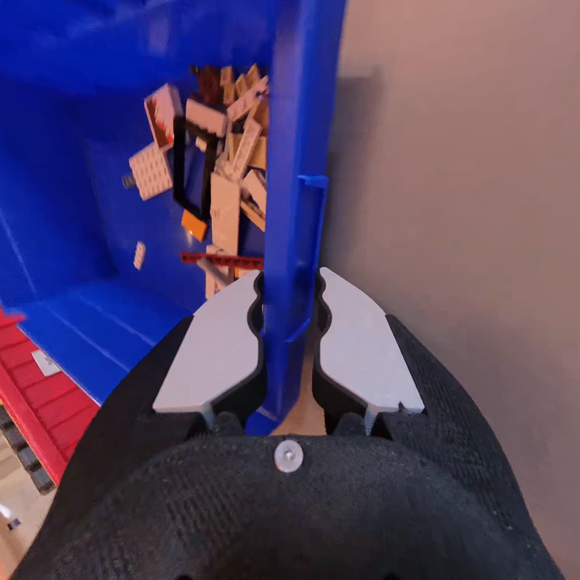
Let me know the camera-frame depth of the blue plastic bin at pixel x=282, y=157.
Depth: 9.4 centimetres.
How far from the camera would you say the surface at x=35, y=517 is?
Its depth is about 97.0 centimetres.
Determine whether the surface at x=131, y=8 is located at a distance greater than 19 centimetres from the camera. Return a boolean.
False
